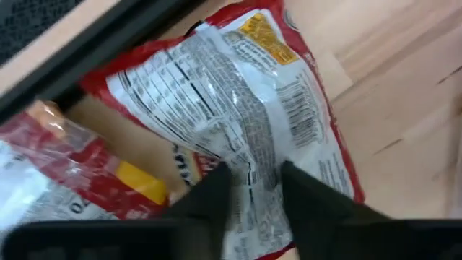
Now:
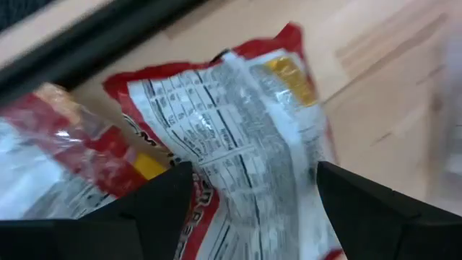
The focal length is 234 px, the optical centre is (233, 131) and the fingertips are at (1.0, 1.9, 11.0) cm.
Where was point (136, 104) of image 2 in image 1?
[118, 98]
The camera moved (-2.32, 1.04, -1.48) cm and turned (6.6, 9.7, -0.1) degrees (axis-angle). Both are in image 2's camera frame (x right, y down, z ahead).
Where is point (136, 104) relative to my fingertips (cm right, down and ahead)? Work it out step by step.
Same point in image 1: (118, 98)
Lens distortion: small
Corrected for the turn = (118, 98) rotated by (-6.6, -9.7, 0.1) degrees = (65, 123)
Shift in x = 65 − 136 = -71 px
Pixels from centre = 65 − 233 = -168 px
Depth = (focal length × move right − pixels from centre × move ahead) / shift = (234 × (-2.32) − (-168) × (-1.48)) / (-71) = (-542.88 − 248.64) / (-71) = -791.52 / (-71) = 11.1 cm
Right of the camera = (x − centre x) × depth / focal length = (136 − 233) × 11.1 / 234 = -4.6 cm
Down from the camera = (y − centre y) × depth / focal length = (104 − 131) × 11.1 / 234 = -1.3 cm
Offset = (right, down, depth) − fingertips = (-4.6, -1.3, 11.1) − (1.0, 1.9, 11.0) = (-5.6, -3.2, 0.1) cm
Would closing now pinch that exact spot? no
